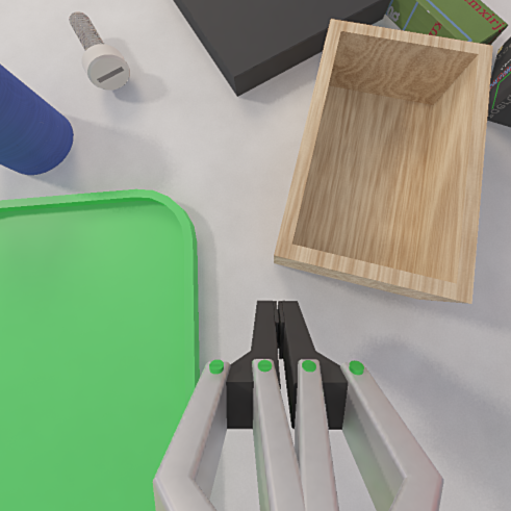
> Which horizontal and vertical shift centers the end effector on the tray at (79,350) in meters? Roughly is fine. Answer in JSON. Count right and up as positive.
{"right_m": -0.12, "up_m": -0.05}
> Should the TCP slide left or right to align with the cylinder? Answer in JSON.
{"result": "left"}
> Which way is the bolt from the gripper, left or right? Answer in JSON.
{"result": "left"}
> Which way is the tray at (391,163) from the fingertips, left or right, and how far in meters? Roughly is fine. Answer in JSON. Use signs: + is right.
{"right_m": 0.09}
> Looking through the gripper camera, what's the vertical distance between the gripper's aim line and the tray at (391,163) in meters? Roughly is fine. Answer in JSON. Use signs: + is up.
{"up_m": 0.07}
